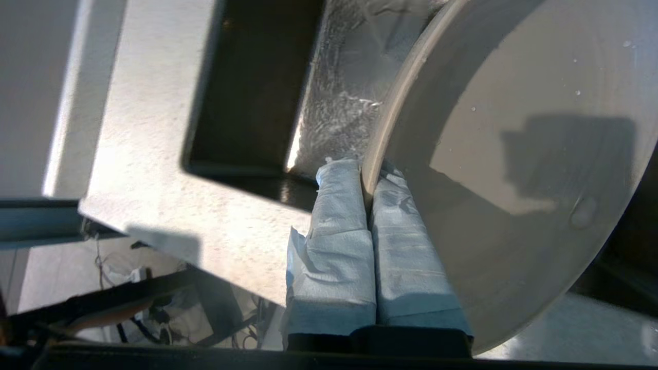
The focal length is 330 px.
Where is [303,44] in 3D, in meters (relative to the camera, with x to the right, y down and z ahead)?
(-0.041, -0.239, 0.559)

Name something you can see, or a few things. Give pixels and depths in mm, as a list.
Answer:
- cream plate (518, 170): 169 mm

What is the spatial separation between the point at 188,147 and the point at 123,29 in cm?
19.2

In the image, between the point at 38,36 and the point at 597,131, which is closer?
the point at 597,131

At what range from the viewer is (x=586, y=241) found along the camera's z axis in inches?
7.37

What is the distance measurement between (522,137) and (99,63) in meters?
0.523

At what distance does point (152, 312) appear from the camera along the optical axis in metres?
1.464

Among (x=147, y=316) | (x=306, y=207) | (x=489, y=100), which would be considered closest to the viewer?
(x=489, y=100)

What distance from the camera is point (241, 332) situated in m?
1.286

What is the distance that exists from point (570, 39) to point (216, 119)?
0.396 m

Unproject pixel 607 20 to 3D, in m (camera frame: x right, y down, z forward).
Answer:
(0.123, -0.073, 0.143)

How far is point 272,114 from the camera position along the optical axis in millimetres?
539

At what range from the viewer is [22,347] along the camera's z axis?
546mm

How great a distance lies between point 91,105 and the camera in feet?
1.512

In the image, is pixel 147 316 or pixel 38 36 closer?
pixel 38 36

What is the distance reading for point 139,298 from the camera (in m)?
1.067

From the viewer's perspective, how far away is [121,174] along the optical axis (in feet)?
1.443

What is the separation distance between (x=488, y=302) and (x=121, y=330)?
1.671 meters
